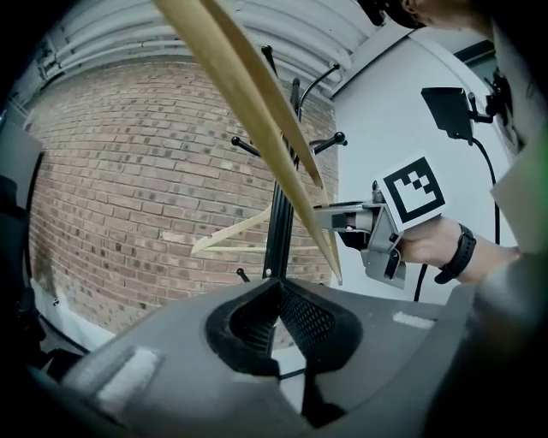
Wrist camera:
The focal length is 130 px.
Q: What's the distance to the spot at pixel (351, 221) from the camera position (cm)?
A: 16.5 centimeters.
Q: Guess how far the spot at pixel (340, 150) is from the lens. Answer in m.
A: 0.935 meters.
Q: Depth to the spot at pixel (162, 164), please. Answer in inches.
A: 19.4 inches.
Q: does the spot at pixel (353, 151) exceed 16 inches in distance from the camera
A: Yep.
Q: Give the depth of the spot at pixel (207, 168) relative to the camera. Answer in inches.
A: 23.0 inches.
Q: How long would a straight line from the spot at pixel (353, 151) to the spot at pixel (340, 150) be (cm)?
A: 14.3 centimeters.
